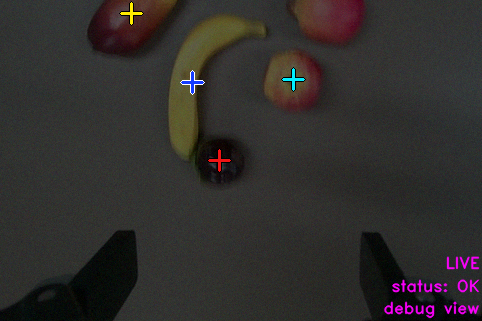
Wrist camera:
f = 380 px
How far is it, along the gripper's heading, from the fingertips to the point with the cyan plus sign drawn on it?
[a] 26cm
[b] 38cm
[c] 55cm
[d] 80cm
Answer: [a] 26cm
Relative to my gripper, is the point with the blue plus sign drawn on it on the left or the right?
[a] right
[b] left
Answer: [b] left
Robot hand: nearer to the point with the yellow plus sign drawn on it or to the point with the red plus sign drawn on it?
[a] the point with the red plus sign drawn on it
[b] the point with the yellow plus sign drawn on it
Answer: [a] the point with the red plus sign drawn on it
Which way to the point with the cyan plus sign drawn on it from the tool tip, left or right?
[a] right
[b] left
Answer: [a] right
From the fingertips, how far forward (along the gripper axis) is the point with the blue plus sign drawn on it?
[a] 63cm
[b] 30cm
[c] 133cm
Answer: [b] 30cm
